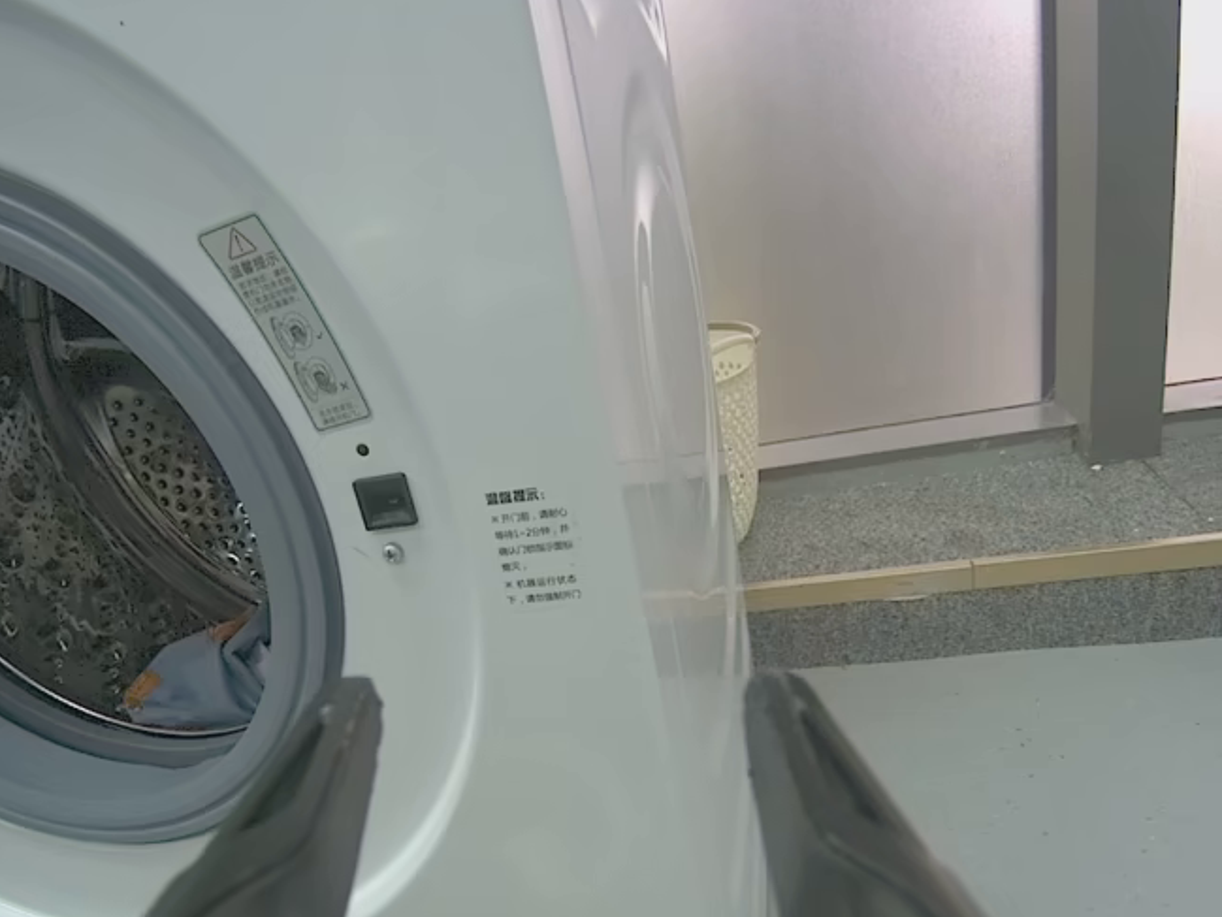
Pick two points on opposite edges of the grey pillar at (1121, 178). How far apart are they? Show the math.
Actual size ~ 14.5 cm
Edge pixels: (1045, 178), (1173, 178)
Size in the image = 1173 - 1045 = 128 px
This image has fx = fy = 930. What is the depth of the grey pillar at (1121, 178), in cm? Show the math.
Distance = focal length * actual size / size in the image = 930 * 14.5 / 128 = 105.4 cm
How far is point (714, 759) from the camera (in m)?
0.473
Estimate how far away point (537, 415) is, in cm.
32.4
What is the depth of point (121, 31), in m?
0.294
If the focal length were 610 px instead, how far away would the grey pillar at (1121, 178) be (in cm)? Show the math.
Distance = focal length * actual size / size in the image = 610 * 14.5 / 128 = 69.1 cm
